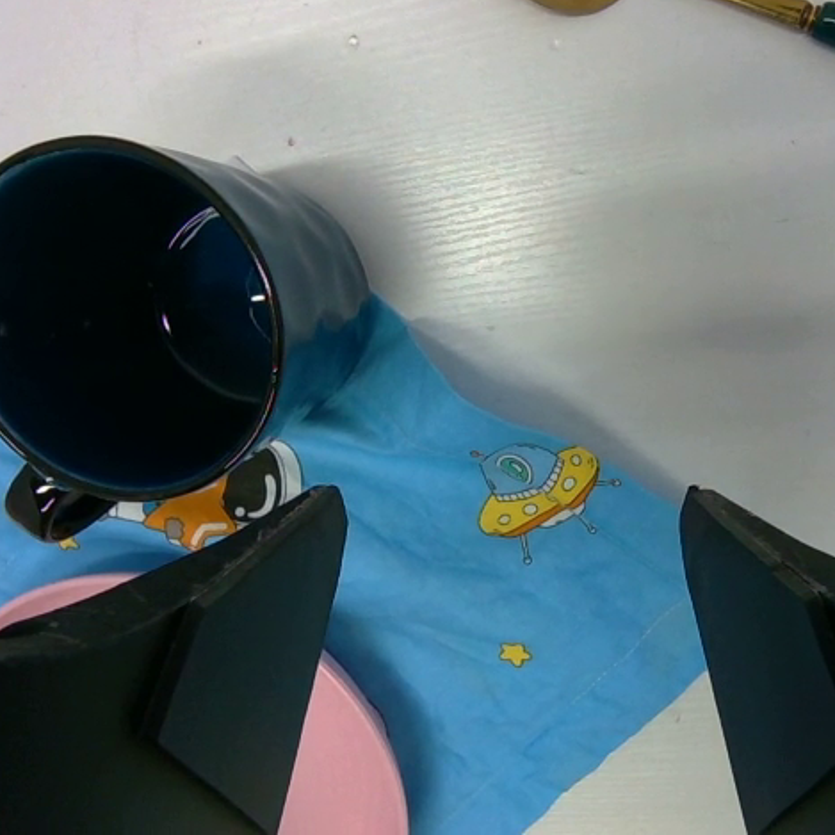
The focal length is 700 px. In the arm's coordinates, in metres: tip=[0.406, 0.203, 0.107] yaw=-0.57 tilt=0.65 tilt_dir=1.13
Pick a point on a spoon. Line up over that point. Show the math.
Spoon: at (800, 16)
Going straight down, the gripper lands at: (542, 402)
Offset right in the picture ≈ 0.079 m
Offset up in the picture ≈ 0.121 m
Picture right, in the arm's axes = (cos(yaw), sin(yaw)) = (cos(-0.57), sin(-0.57)) = (0.842, -0.540)
Picture up, in the arm's axes = (-sin(yaw), cos(yaw)) = (0.540, 0.842)
Move = offset right × picture right + offset up × picture up = 0.079 × (0.842, -0.540) + 0.121 × (0.540, 0.842) = (0.132, 0.059) m
Goal = tip + move = (0.406, 0.203) + (0.132, 0.059) = (0.538, 0.262) m
Length of the move = √(0.132² + 0.059²) = 0.145 m
Lined up before the move (within 0.02 m)? 0.145 ≥ 0.02, so no
